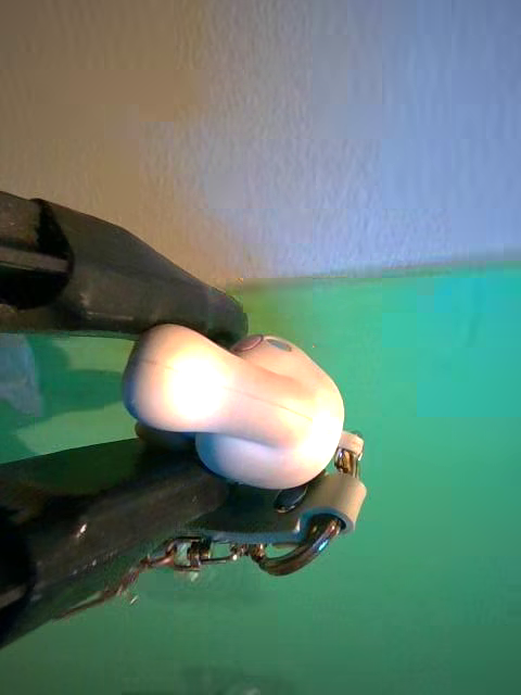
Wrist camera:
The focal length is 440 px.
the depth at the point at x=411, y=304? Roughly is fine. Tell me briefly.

Somewhere near 13 cm.

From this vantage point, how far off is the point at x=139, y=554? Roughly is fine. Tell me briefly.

6 cm.

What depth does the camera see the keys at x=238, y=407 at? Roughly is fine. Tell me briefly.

About 7 cm from the camera.

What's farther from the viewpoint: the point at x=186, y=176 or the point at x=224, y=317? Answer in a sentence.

I'd go with the point at x=186, y=176.

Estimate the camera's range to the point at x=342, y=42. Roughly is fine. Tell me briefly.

Roughly 11 cm.

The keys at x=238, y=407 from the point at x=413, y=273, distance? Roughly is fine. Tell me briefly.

Best guess: 8 cm.

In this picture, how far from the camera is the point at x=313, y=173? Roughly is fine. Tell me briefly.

Close to 12 cm.

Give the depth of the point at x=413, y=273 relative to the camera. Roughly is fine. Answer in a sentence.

Its depth is about 13 cm.

